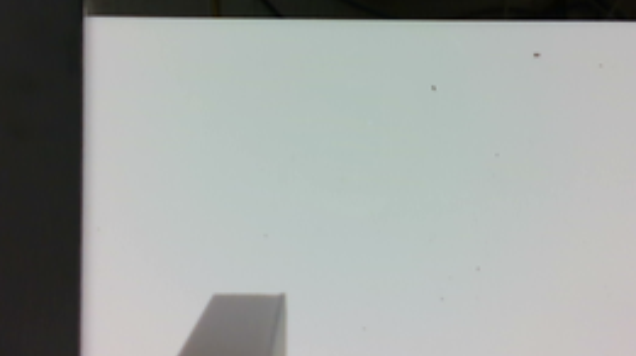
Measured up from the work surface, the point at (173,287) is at 0.000 m.
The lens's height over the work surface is 0.330 m.
